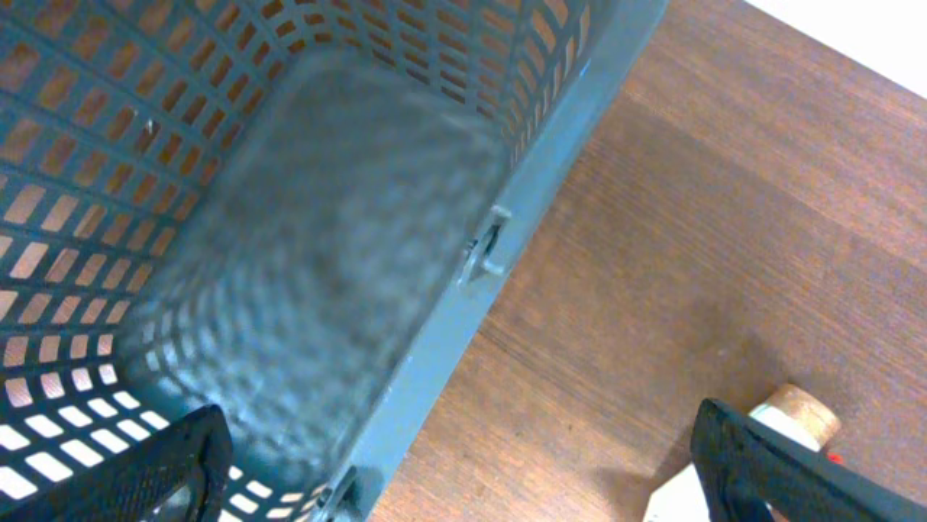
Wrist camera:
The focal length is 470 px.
How far is the basket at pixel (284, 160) beyond where the jaws currently end, along the gripper axis, in inches? Roughly is fine.
approx. 14 inches
how far sideways is the basket from the tool tip
Measure in inches. Roughly is fine.
6 inches to the left
